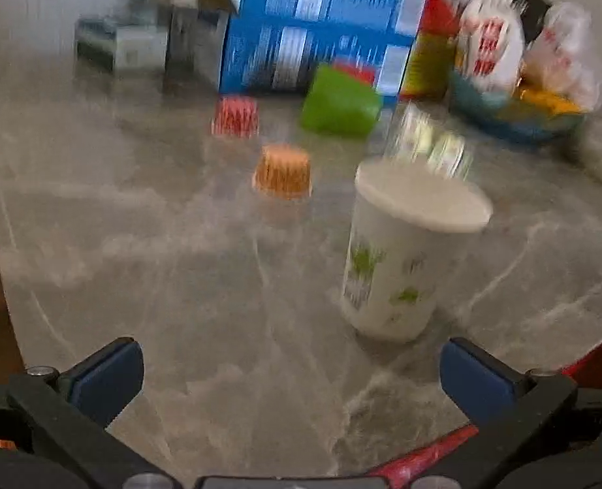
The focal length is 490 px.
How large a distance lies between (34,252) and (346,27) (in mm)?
535

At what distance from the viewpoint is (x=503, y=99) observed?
64.3 centimetres

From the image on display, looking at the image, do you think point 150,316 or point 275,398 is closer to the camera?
point 275,398

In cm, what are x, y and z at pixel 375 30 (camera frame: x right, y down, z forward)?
(11.1, -31.2, 66.0)

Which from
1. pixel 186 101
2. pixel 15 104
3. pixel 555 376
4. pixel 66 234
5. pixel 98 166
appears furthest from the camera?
pixel 186 101

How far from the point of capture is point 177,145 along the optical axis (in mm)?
432

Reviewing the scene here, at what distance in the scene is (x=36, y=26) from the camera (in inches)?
24.83

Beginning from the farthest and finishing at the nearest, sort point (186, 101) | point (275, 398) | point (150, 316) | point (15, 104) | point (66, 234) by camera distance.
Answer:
point (186, 101) > point (15, 104) > point (66, 234) > point (150, 316) > point (275, 398)

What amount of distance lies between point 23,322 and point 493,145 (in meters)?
0.63

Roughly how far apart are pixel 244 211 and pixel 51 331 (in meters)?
0.17

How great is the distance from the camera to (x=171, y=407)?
19.3cm

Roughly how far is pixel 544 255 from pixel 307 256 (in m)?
0.22

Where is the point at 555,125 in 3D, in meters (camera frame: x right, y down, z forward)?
(0.383, -0.176, 0.646)

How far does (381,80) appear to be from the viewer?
71.7 centimetres

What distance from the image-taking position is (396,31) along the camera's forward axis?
68.0cm

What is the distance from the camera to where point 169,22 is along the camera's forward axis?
74.3cm

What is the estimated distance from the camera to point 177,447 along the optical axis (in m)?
0.18

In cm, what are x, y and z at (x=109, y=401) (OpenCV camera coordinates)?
(-4.8, 3.9, 11.1)

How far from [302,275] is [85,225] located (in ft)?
0.47

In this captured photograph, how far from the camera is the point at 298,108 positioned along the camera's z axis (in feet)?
1.97

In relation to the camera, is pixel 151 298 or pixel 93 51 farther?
pixel 93 51

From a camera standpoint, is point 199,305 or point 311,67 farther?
point 311,67

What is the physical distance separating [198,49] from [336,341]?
1.768ft
